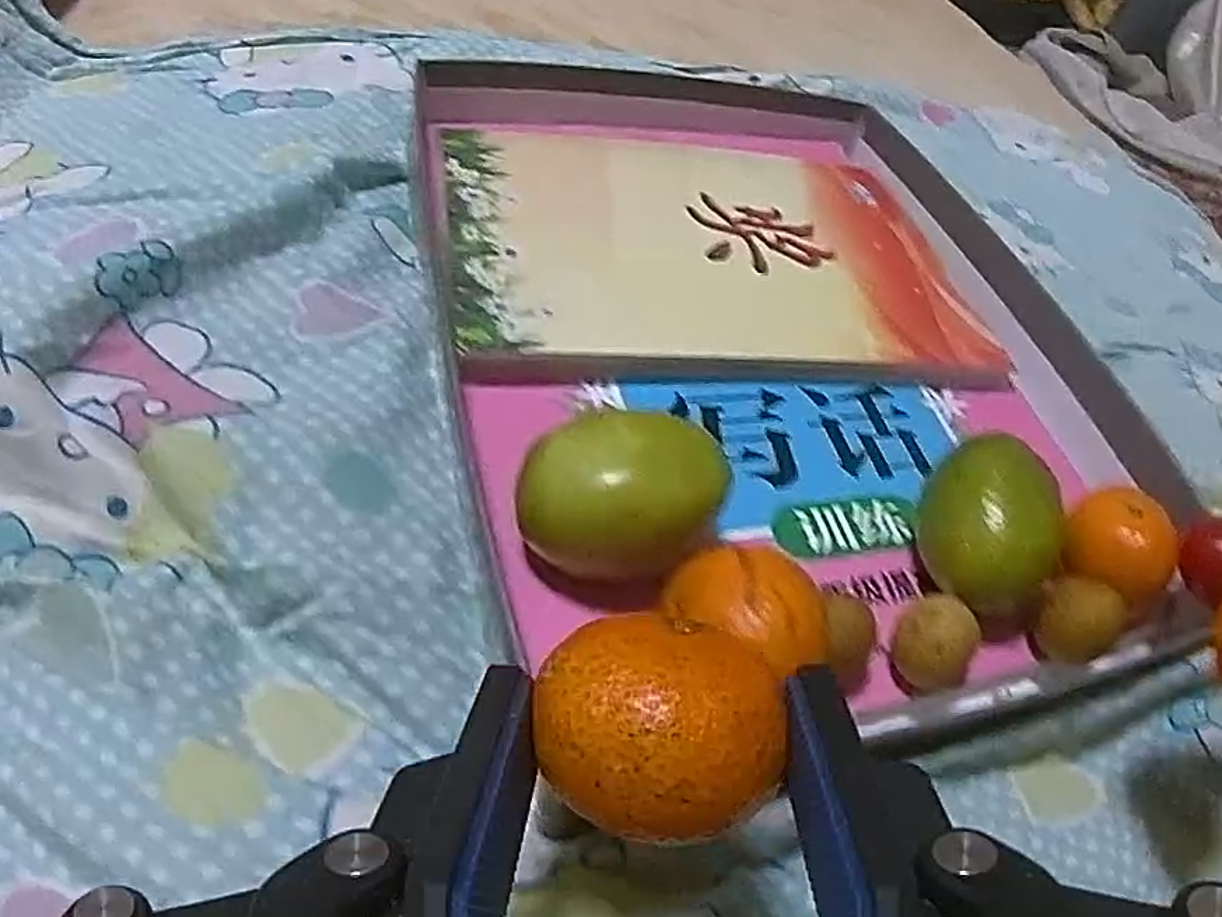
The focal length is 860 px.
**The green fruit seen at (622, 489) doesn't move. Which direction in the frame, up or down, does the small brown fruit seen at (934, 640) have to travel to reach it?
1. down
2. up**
2

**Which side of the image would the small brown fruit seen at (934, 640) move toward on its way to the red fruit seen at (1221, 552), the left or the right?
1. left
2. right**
2

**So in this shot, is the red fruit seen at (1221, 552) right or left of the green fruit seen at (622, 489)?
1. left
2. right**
2

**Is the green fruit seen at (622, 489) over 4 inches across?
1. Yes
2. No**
2

